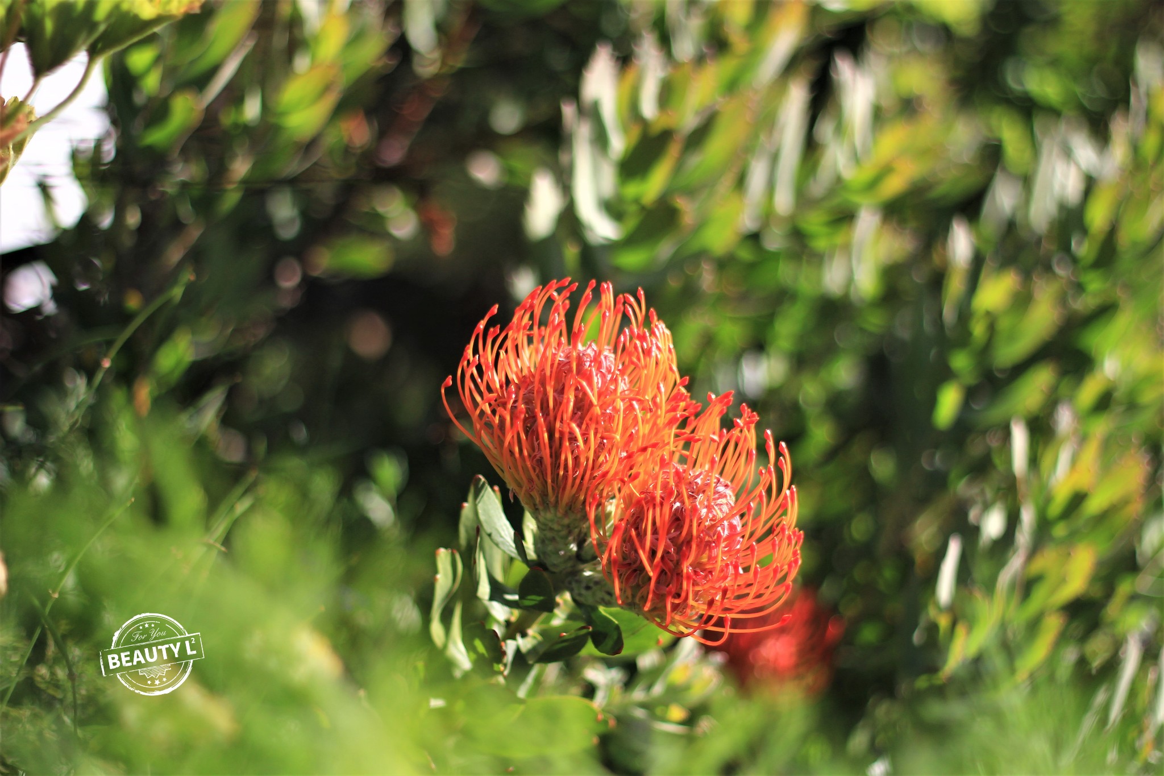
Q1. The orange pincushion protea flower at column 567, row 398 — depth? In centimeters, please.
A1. 28.9 cm.

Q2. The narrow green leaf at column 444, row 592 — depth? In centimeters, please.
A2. 32.3 cm.

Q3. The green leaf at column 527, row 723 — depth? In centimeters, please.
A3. 33.6 cm.

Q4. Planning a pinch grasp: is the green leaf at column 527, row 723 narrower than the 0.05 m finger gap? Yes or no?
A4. Yes.

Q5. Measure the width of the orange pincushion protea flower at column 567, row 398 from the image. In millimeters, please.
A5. 92 mm.

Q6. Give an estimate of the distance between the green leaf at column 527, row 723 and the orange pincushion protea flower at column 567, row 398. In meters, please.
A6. 0.128 m.

